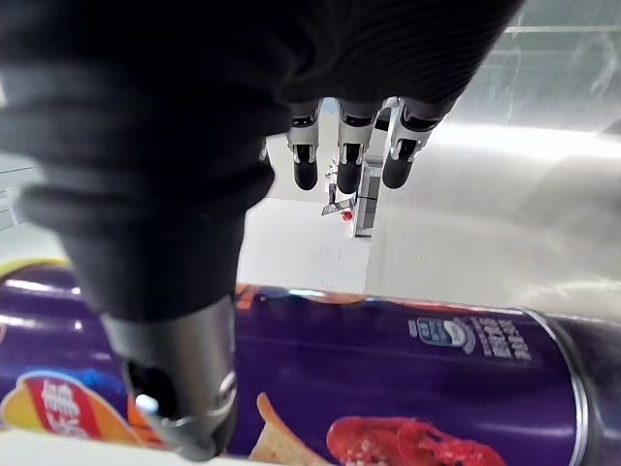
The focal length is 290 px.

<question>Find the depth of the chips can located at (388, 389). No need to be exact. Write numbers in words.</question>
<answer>eighty-nine millimetres</answer>
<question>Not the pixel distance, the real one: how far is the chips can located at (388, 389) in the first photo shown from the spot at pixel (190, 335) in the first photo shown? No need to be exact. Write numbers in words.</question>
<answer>sixty-two millimetres</answer>
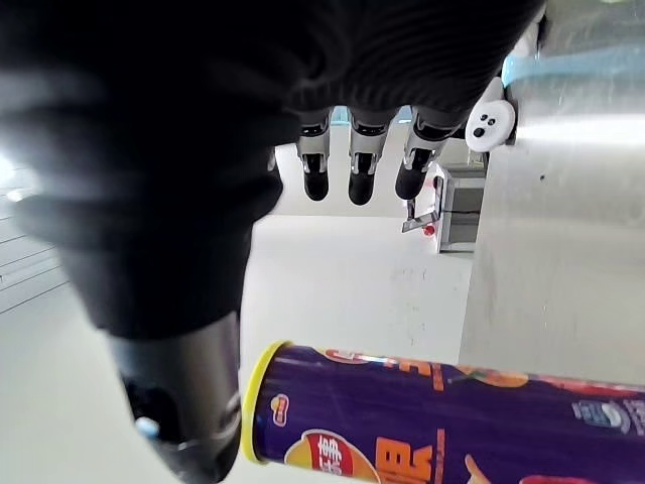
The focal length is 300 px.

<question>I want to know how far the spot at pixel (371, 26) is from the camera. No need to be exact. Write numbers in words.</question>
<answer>sixty millimetres</answer>
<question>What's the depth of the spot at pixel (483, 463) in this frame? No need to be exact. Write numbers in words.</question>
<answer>ninety-three millimetres</answer>
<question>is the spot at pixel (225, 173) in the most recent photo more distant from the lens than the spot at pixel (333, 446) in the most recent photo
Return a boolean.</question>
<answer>false</answer>
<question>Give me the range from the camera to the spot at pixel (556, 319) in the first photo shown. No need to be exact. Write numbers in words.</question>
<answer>one hundred two millimetres</answer>
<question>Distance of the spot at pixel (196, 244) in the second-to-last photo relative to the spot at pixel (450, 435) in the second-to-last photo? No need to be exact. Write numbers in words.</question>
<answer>ninety-one millimetres</answer>
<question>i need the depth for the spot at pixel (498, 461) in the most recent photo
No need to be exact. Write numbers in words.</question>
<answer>ninety-two millimetres</answer>
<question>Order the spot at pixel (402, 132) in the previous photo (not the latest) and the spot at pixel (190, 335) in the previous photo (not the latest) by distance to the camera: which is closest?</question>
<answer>the spot at pixel (190, 335) in the previous photo (not the latest)</answer>
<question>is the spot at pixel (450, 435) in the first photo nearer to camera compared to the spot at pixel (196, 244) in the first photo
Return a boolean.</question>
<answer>false</answer>
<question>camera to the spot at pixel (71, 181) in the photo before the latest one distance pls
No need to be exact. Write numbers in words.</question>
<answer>forty-six millimetres</answer>
